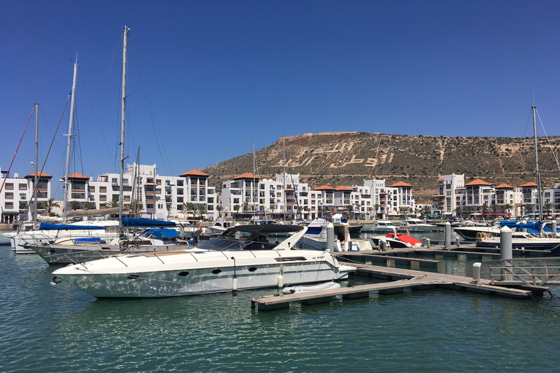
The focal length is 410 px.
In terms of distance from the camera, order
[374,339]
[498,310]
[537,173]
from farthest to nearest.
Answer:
[537,173] → [498,310] → [374,339]

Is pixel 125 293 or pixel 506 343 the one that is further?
pixel 125 293

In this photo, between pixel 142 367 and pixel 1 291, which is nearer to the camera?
pixel 142 367

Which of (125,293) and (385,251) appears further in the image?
(385,251)

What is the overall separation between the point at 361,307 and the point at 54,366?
1266cm

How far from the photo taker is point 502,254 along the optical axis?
2284cm

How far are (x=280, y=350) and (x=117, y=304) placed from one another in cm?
875

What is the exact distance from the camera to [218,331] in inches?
600

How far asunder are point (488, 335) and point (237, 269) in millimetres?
11185

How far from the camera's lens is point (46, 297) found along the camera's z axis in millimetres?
20516

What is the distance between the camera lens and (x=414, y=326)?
1600 cm

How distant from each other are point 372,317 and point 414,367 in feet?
17.4

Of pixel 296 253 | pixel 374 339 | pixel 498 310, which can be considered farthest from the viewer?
pixel 296 253

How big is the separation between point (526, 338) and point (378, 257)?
2014 cm

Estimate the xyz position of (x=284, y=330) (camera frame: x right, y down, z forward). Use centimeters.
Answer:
(18, 547, 1554)

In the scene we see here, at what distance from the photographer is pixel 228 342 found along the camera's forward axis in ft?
46.4

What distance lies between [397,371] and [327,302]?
316 inches

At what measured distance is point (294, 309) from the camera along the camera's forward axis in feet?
60.2

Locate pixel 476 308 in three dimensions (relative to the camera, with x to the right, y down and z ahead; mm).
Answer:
(8782, 5458, 18281)

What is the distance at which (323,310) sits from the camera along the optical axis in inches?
727

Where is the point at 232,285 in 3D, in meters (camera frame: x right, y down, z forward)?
(-2.37, 4.90, 20.30)

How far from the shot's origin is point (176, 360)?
12500 millimetres

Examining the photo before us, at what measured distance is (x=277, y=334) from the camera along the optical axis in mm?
15008
